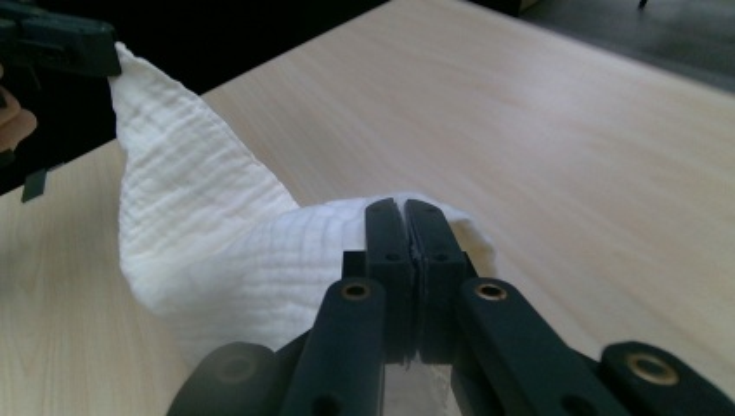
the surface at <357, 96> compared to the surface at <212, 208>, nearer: the surface at <212, 208>
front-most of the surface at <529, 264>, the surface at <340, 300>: the surface at <340, 300>
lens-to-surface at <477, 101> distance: 33.7 cm
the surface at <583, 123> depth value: 29.6 cm
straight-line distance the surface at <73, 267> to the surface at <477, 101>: 36.9 cm
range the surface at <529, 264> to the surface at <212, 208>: 18.5 cm
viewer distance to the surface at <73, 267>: 30.5 cm
